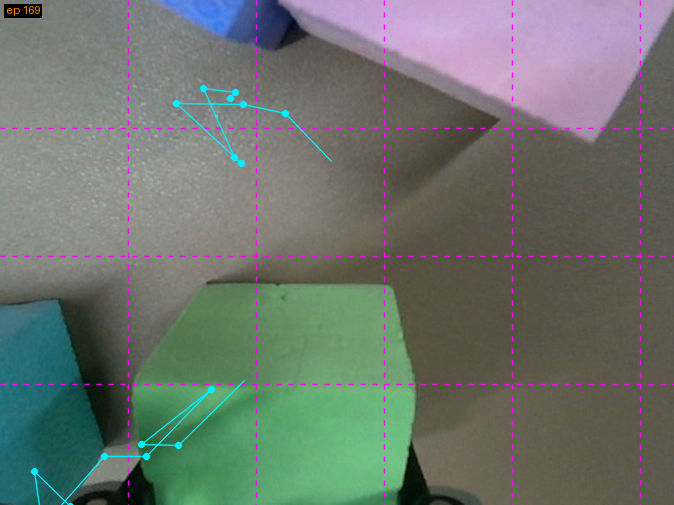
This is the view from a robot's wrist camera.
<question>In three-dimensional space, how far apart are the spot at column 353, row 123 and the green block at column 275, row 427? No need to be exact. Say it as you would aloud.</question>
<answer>eight centimetres</answer>
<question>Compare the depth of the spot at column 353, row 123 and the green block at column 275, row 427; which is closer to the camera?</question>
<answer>the green block at column 275, row 427</answer>
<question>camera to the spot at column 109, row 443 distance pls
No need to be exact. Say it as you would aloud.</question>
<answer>nineteen centimetres</answer>
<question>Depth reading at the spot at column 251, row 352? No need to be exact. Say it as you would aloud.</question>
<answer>thirteen centimetres</answer>
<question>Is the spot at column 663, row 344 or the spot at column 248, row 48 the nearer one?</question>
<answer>the spot at column 248, row 48</answer>
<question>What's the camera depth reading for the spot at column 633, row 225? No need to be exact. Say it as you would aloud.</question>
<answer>sixteen centimetres</answer>
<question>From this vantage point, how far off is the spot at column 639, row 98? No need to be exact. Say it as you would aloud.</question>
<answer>fifteen centimetres</answer>
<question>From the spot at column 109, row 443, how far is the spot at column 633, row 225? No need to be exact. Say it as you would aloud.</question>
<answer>eighteen centimetres</answer>
